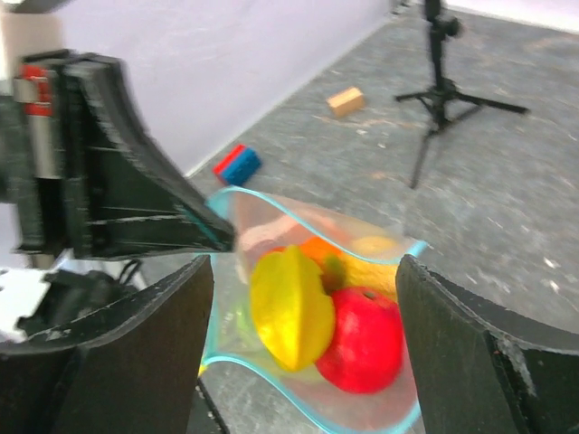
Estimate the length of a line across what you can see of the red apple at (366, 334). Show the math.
Physical size ≈ 7.3 cm
Endpoints: (352, 393), (376, 293)
Apparent size = √((376 - 352)² + (393 - 293)²) = 103 px
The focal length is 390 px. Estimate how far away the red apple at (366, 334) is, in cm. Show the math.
Distance from the camera = focal length · physical size / apparent size = 390 · 7.3 / 103 = 27.6 cm
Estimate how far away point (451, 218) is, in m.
0.457
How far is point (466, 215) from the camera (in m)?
0.452
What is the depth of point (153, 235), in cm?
22.2
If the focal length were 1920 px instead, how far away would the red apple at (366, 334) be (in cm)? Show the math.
Distance from the camera = focal length · physical size / apparent size = 1920 · 7.3 / 103 = 136.1 cm
